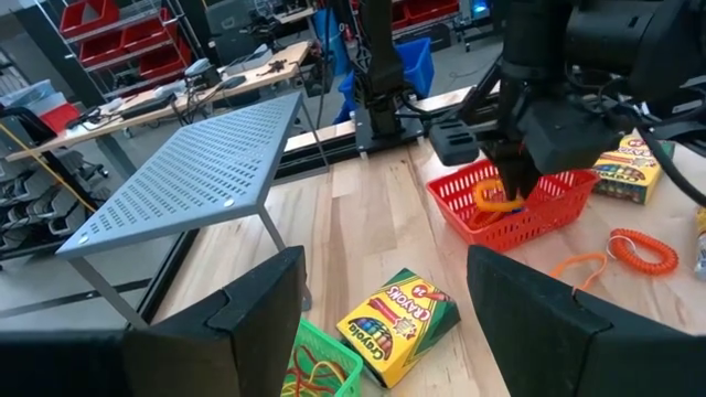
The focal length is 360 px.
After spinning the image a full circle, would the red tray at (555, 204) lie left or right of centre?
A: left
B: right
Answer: B
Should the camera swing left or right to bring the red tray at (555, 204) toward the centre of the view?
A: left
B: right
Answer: B
